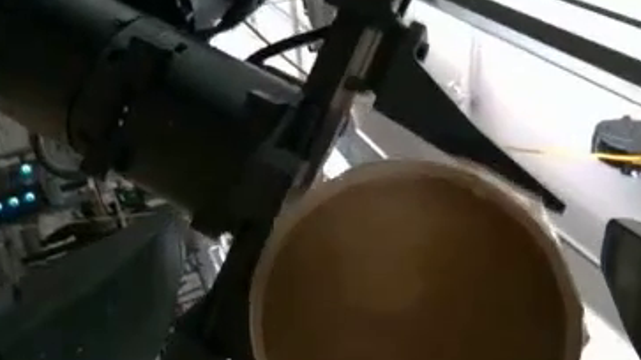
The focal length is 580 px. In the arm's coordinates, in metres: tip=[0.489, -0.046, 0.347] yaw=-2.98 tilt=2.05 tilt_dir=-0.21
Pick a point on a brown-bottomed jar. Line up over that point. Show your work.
Brown-bottomed jar: at (407, 297)
Going straight down, the gripper lands at: (366, 255)
Offset right in the image ≈ 0.009 m
Offset up in the image ≈ 0.006 m, after correcting for the viewing angle (in raw pixels, the point is below the landing spot)
Image right, in the arm's axes = (cos(yaw), sin(yaw)) = (cos(-2.98), sin(-2.98)) = (-0.987, -0.161)
Image up, in the arm's axes = (-sin(yaw), cos(yaw)) = (0.161, -0.987)
Move = offset right * image right + offset up * image up = 0.009 * (-0.987, -0.161) + 0.006 * (0.161, -0.987) = (-0.008, -0.007) m
Goal = tip + move = (0.489, -0.046) + (-0.008, -0.007) = (0.481, -0.053) m
Distance to move = sqrt((-0.008)^2 + (-0.007)^2) = 0.011 m
Lined up before moving (within 0.02 m)? 0.011 < 0.02, so yes
